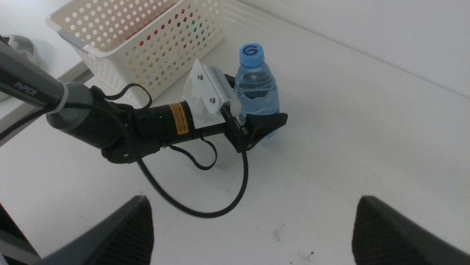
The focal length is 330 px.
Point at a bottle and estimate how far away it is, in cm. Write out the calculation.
Location: (257, 92)
Edges: (249, 43), (260, 114)
Size in the image = √((260 − 249)² + (114 − 43)²) = 72 px
Physical size ≈ 10.1 cm
Depth = focal length × physical size / size in the image = 330 × 10.1 / 72 = 46.3 cm
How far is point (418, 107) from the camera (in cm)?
53.7
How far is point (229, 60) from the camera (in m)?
0.651
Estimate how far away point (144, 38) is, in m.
0.508
